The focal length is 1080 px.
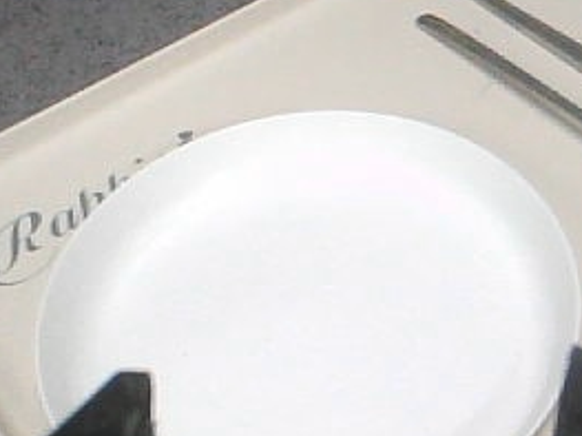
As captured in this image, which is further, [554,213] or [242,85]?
[242,85]

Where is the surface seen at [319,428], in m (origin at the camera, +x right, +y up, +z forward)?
(0.009, -0.067, 0.349)

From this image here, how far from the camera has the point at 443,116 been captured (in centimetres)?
44.6

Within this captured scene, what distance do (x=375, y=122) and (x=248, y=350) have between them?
0.349 ft

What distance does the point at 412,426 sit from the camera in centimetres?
34.5

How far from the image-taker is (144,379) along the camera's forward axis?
11.7 centimetres

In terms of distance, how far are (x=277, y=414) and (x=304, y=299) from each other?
0.156ft

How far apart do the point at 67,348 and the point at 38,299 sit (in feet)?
0.133

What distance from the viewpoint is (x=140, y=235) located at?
409mm

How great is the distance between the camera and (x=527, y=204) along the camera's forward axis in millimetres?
383

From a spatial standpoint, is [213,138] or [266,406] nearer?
[266,406]

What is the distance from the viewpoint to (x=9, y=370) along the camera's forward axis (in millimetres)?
385

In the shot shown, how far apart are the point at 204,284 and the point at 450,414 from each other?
104mm

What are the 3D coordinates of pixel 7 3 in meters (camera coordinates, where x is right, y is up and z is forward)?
(-0.139, 0.106, 0.548)

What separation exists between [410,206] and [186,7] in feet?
0.594

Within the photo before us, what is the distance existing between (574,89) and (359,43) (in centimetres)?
9.9

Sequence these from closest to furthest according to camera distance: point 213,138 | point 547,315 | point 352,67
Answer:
point 547,315 < point 213,138 < point 352,67

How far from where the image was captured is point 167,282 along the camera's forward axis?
0.400 meters

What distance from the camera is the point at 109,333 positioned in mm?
385

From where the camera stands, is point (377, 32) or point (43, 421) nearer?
point (43, 421)

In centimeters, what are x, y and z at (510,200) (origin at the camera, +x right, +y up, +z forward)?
(7.9, 0.6, 38.9)

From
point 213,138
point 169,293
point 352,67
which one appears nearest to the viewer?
point 169,293

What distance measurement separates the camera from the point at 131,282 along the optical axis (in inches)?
15.74
